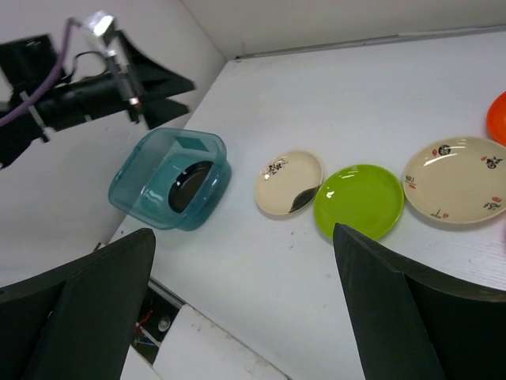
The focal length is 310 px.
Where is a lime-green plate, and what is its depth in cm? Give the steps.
Pixel: (362, 197)
Opposite edges: (315, 201), (403, 202)
Size in pixels = √((403 − 315)² + (202 − 201)²) = 88 px
Real size ≈ 14.7 cm
Distance from the camera = focal length × real size ÷ size in pixels = 310 × 14.7 ÷ 88 = 51.8 cm
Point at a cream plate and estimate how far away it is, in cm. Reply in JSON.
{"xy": [454, 180], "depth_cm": 47.2}
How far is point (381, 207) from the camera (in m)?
0.507
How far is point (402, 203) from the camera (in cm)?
48.2
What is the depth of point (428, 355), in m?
0.068
